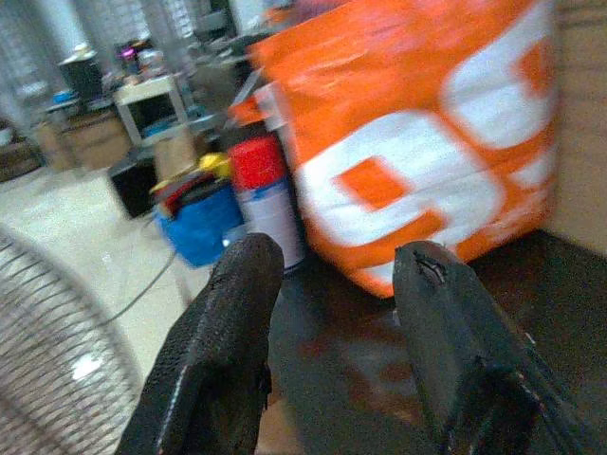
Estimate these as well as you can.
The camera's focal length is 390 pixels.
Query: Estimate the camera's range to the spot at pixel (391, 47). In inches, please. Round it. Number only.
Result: 14
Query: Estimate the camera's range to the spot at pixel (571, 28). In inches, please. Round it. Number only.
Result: 15
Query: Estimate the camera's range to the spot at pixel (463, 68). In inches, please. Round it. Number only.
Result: 14
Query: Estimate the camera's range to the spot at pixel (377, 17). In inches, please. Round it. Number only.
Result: 13
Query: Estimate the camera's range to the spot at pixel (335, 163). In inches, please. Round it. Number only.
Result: 15
